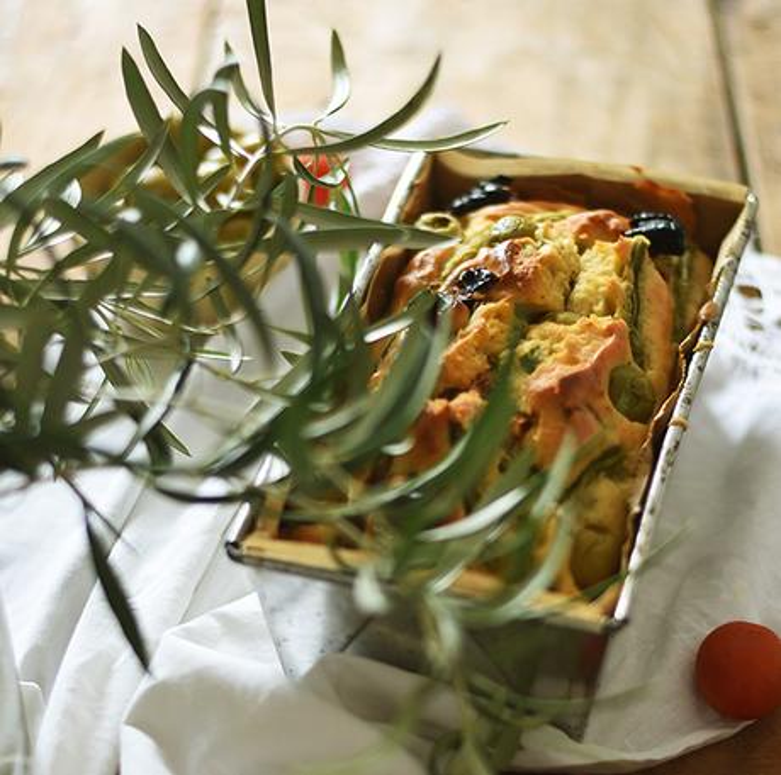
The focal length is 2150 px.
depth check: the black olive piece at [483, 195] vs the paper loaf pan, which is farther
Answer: black olive piece
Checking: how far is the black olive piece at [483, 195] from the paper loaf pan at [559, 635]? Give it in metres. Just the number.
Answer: 0.22
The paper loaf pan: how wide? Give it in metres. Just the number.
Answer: 0.11
